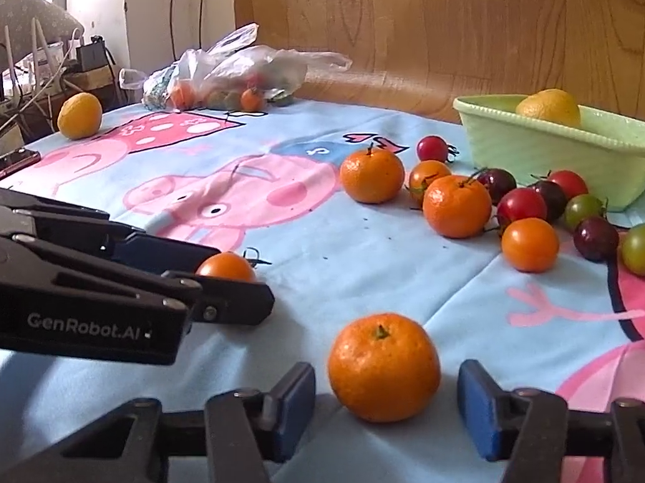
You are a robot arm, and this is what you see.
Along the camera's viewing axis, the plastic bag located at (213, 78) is 565 mm out.
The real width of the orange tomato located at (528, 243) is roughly 30 mm.
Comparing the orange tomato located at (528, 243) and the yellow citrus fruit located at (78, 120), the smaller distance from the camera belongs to the orange tomato.
